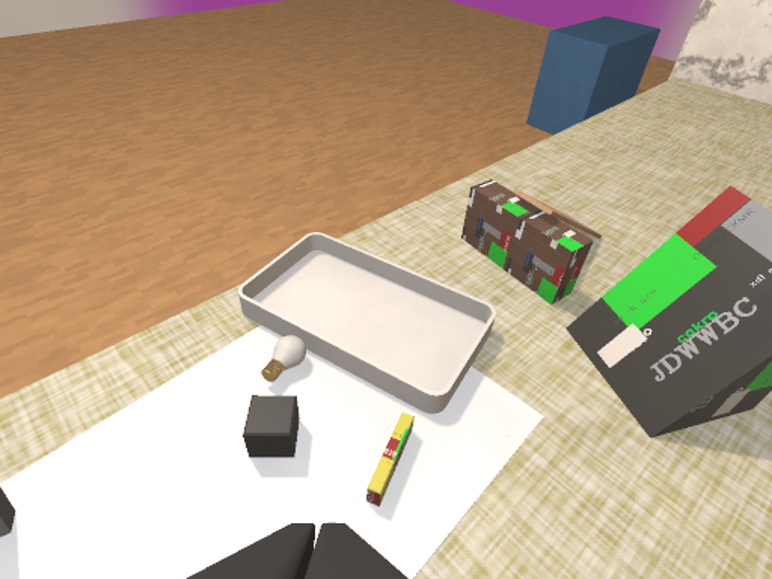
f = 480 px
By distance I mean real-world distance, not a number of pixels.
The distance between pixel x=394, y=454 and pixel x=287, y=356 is 12.1 cm.
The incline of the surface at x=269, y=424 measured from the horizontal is 0 degrees.
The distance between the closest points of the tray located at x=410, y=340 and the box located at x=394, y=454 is 2.0 cm.
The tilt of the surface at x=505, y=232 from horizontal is 90 degrees.
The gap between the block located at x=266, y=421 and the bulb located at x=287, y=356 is 2.8 cm.
